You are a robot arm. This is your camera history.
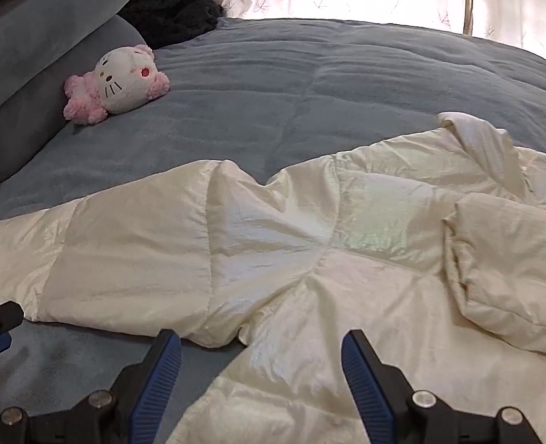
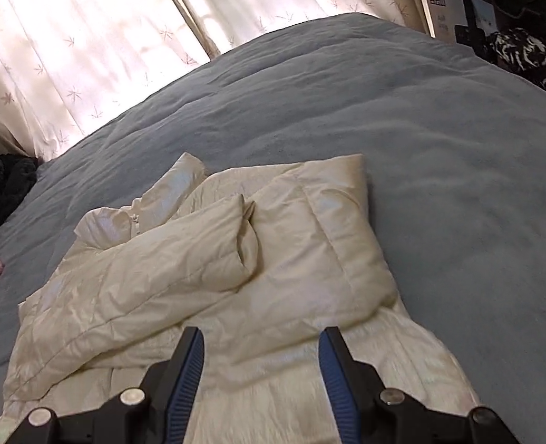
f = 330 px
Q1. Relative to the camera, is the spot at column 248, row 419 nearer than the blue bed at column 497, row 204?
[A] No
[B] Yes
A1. B

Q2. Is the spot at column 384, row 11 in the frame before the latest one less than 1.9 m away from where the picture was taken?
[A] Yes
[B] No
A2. A

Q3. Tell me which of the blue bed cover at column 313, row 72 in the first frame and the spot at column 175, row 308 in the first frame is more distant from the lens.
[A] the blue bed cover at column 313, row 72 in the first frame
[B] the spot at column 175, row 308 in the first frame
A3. A

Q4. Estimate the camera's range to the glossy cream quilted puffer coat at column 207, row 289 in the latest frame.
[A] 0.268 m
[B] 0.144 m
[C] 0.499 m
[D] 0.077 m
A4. A

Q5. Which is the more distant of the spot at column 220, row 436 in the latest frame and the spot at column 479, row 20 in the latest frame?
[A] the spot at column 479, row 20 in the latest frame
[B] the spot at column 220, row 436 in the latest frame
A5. A

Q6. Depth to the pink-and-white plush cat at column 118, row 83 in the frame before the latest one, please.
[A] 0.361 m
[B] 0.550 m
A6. B

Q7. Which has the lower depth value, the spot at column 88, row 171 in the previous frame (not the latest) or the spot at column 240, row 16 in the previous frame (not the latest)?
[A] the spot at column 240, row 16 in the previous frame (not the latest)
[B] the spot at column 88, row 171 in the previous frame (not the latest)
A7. B

